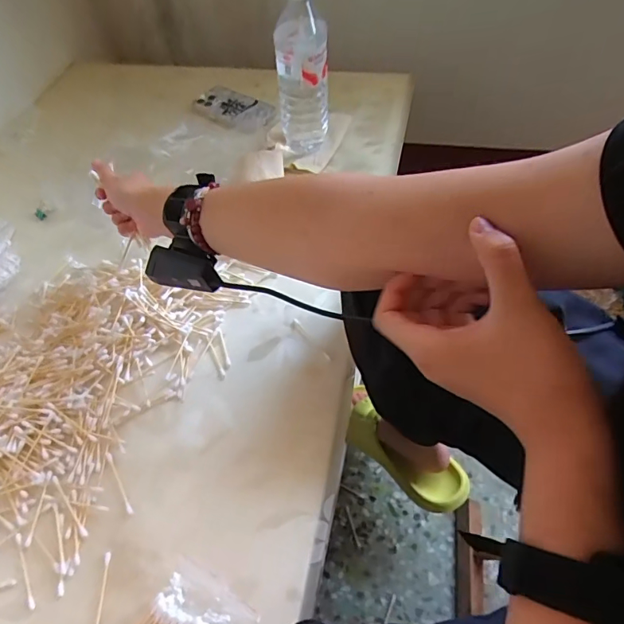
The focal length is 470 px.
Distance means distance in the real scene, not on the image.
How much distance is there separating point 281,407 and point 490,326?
0.938 feet

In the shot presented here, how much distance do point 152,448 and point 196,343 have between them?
123mm

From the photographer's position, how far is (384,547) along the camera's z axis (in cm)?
75.6

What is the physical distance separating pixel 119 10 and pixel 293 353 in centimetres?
83.7

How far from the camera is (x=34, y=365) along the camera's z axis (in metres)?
0.491

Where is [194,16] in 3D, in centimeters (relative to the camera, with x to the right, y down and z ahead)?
(-22.0, -55.0, 86.1)

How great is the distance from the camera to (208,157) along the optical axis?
0.652 m

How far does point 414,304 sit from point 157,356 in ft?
1.066

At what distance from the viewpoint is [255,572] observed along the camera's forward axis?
15.22 inches

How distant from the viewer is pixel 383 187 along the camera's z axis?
28.7 centimetres

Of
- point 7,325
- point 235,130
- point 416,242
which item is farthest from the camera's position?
point 235,130

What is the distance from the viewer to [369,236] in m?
0.280

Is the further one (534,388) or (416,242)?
(416,242)

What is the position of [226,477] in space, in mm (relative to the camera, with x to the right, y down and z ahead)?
(-81, 156, 434)

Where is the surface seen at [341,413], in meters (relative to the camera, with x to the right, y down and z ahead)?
(0.029, 0.104, 0.479)

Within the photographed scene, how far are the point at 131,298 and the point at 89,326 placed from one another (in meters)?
0.056

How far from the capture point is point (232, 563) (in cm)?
38.9

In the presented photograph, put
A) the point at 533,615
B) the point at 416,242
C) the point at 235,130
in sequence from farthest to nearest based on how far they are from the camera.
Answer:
the point at 235,130 → the point at 416,242 → the point at 533,615

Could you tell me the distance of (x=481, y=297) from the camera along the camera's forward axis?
284mm

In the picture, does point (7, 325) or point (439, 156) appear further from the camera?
point (439, 156)

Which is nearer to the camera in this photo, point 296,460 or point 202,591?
point 202,591

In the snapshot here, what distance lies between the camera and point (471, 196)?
25.9 cm

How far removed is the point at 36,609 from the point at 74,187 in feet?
1.756
